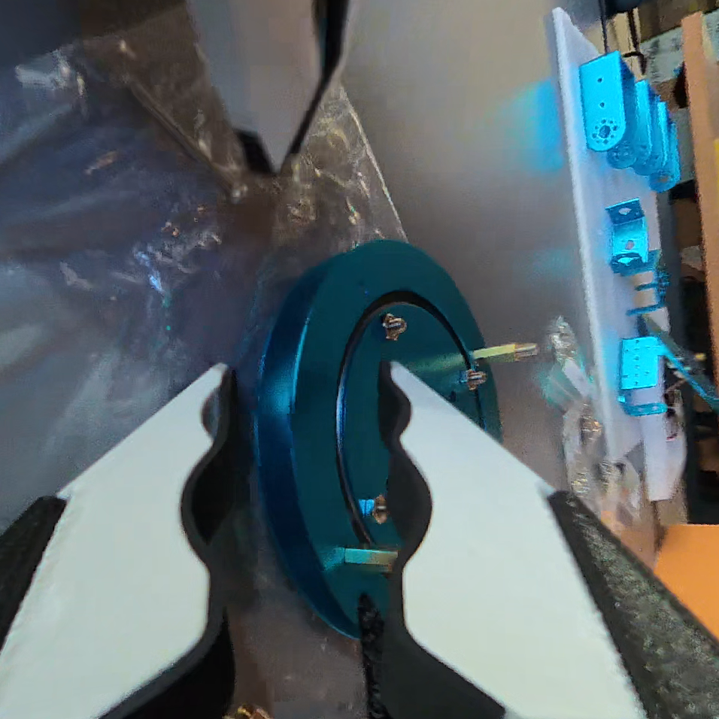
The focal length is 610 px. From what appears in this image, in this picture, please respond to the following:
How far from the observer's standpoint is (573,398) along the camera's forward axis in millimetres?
378

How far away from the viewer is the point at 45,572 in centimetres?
7.4

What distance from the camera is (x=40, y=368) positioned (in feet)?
0.386

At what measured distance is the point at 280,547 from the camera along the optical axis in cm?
14.5

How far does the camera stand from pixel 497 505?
91mm

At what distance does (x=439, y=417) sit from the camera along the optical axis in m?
0.112

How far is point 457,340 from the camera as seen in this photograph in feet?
0.709

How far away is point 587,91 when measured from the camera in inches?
18.58

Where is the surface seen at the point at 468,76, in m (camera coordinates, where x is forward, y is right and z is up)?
(0.319, 0.051, 0.134)

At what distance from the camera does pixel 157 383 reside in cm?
14.0
